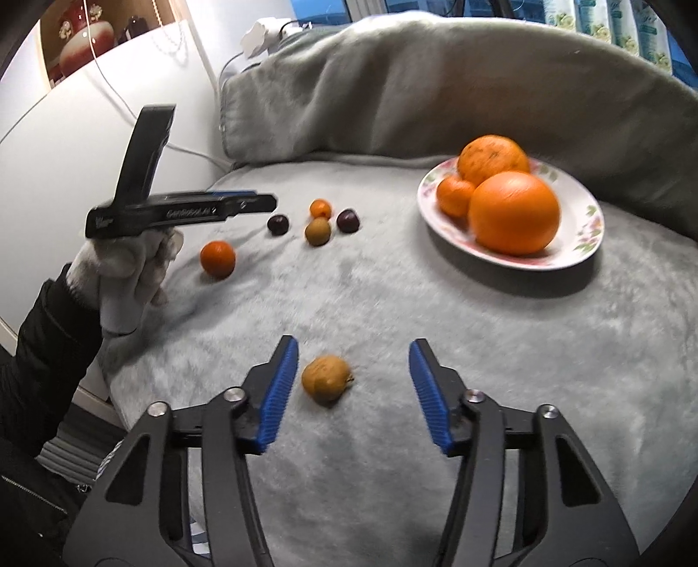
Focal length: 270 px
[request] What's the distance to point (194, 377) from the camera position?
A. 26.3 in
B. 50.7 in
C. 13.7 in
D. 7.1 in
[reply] D.
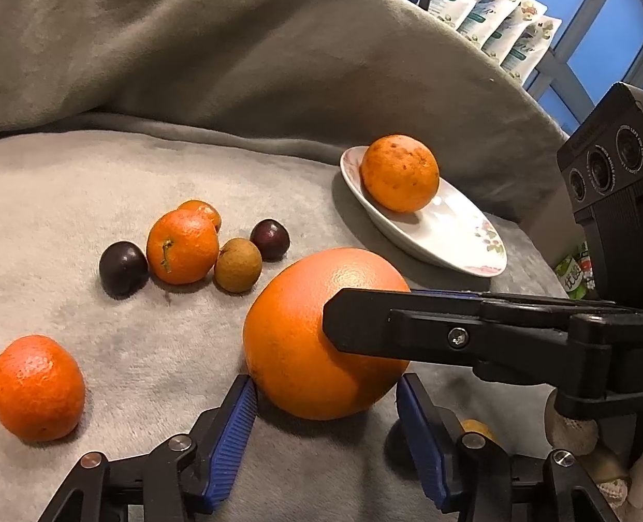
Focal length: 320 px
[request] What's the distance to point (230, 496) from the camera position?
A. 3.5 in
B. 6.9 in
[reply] A.
